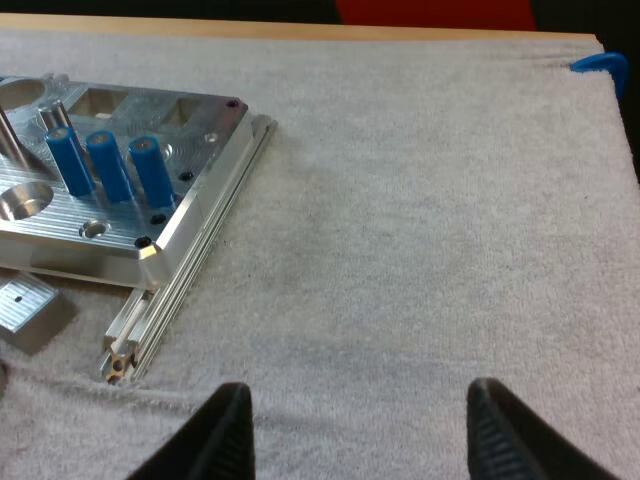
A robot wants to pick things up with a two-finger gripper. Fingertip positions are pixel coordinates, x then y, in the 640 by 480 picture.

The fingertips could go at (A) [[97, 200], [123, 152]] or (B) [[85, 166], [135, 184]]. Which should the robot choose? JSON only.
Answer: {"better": "A", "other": "blocked"}

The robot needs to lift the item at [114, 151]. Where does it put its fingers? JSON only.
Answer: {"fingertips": [[93, 202], [128, 150]]}

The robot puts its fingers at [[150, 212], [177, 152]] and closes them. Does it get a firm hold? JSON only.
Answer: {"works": true}

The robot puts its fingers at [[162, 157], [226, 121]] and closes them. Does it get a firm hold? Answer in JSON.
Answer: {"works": false, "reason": "misses"}

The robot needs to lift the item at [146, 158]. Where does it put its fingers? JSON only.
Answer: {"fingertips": [[144, 199], [168, 163]]}

